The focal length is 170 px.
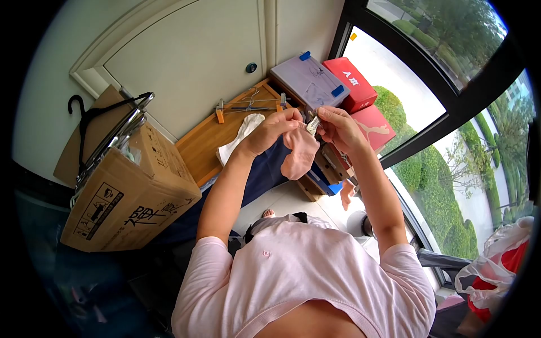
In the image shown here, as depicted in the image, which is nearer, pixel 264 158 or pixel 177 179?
pixel 177 179

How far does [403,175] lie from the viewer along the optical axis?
377.3cm

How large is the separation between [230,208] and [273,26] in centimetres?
60.8

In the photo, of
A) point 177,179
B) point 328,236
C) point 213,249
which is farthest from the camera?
point 177,179

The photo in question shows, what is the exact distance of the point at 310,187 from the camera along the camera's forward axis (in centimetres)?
121.7

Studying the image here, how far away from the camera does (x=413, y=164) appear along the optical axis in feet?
12.207

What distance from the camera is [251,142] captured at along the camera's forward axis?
0.307m

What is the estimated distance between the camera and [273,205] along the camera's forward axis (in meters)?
1.293

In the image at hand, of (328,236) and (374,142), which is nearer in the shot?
(328,236)

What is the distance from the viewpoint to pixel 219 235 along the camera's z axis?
31.2 cm

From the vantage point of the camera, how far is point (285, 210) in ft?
4.167

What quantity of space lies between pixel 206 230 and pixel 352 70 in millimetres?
897

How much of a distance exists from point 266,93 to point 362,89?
0.453 meters

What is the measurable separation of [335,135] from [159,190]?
16.05 inches

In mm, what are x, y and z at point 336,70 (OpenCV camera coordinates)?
(294, -449, 727)

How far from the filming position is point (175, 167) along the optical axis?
44.1 centimetres

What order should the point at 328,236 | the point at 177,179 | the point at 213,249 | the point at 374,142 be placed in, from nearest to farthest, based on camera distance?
the point at 213,249, the point at 328,236, the point at 177,179, the point at 374,142

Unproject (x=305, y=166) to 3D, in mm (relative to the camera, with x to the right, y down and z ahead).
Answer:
(61, 10, 361)

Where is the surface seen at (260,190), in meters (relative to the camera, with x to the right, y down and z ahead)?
(-0.099, 0.179, 1.086)

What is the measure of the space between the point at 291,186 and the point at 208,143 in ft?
2.672

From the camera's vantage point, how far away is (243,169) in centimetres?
32.6

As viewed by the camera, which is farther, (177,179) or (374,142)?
(374,142)

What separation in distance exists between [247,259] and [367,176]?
269 mm
